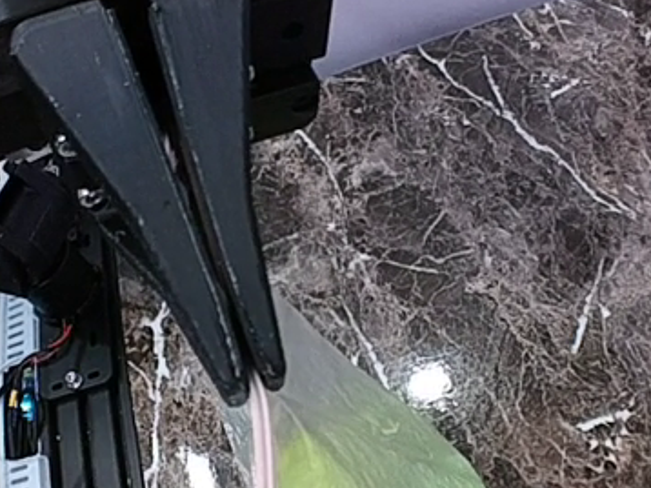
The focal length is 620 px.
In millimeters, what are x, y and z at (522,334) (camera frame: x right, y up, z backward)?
(142, -64, -431)

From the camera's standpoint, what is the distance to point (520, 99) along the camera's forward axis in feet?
1.841

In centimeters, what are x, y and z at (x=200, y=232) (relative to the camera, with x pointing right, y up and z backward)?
(-2.2, 0.2, -10.9)

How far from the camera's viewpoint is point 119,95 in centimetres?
10.4

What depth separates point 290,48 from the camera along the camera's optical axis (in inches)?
6.14

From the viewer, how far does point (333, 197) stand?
1.764ft

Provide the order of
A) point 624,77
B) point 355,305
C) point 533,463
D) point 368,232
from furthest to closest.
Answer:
point 624,77 > point 368,232 > point 355,305 > point 533,463

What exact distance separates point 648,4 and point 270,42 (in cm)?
63.1

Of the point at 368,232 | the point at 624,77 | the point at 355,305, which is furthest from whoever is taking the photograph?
the point at 624,77

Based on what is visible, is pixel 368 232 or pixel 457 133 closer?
pixel 368 232

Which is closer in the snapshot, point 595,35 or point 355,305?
point 355,305

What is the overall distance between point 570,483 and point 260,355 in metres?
0.335

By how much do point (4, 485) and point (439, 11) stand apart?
63.8 cm

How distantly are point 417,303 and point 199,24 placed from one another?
37.3cm

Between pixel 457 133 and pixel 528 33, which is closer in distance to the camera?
pixel 457 133

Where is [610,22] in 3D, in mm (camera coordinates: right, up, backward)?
(312, 234, -600)

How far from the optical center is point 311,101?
169 millimetres

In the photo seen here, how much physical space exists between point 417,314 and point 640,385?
172mm

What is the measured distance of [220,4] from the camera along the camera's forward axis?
0.112m

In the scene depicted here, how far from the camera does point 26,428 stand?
456 millimetres

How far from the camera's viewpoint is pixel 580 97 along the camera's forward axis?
1.792ft

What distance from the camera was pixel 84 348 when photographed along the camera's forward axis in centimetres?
48.8

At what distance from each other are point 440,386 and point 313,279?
135 millimetres
